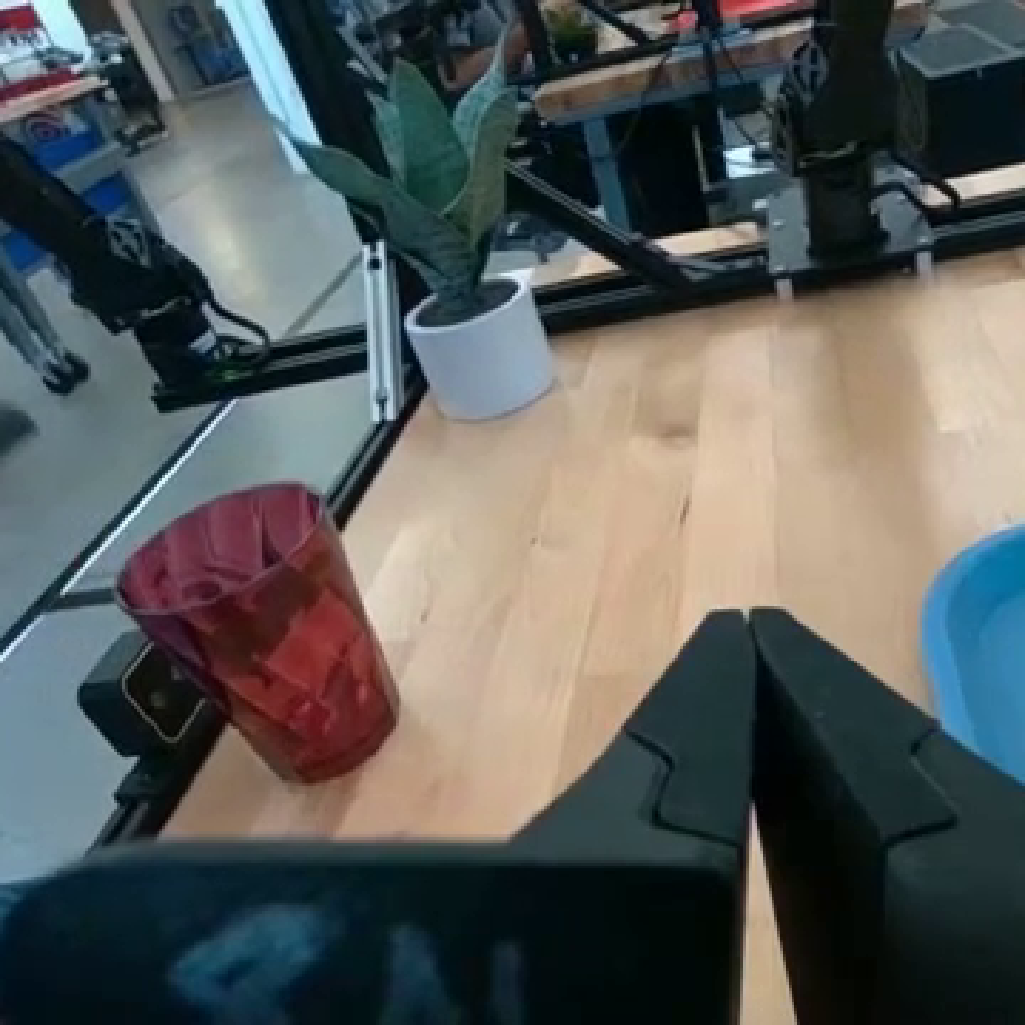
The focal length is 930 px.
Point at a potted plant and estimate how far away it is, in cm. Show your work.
Location: (431, 203)
Opposite edges: (390, 91), (551, 382)
Size in pixels = sqrt((551 - 390)^2 + (382 - 91)^2) = 333 px
True size ≈ 22.5 cm
Depth = focal length * true size / size in pixels = 930 * 22.5 / 333 = 62.8 cm
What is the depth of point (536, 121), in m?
2.111
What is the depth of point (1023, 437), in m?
0.502
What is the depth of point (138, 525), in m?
2.914
